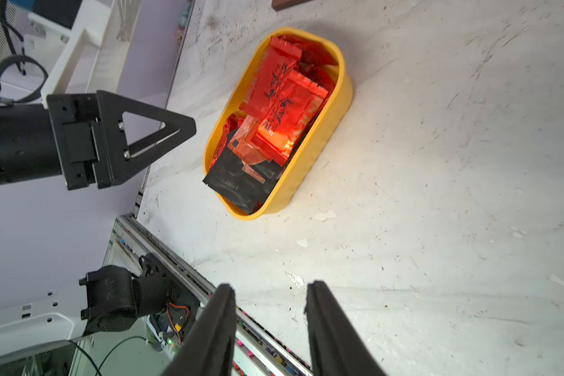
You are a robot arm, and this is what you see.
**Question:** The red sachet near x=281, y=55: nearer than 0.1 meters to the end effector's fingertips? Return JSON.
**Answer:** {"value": false}

